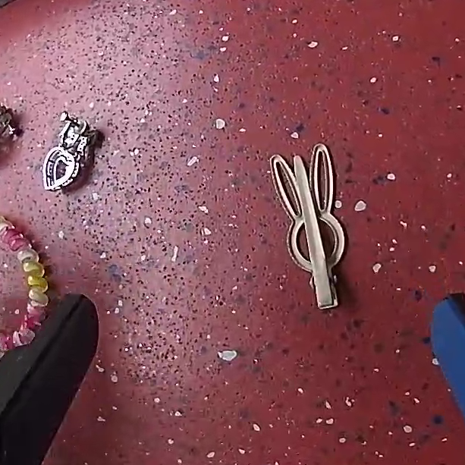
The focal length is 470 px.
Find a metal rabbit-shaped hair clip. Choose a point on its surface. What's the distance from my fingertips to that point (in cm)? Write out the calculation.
Where the fingertips would meet: pixel (266, 303), depth ≈ 12.9 cm
Metal rabbit-shaped hair clip: pixel (306, 196), depth ≈ 16.1 cm
Ahead = object depth - fingertip depth = 16.1 - 12.9 = 3.2 cm
Right of the fingertips ≈ 1.4 cm
Down from the fingertips ≈ -2.9 cm
Total distance = √(ahead² + right² + down²) = √(3.2² + 1.4² + (-2.9)²) = 4.5 cm
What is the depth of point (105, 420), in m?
0.166
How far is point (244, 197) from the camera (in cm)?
16.8
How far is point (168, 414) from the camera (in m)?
0.160
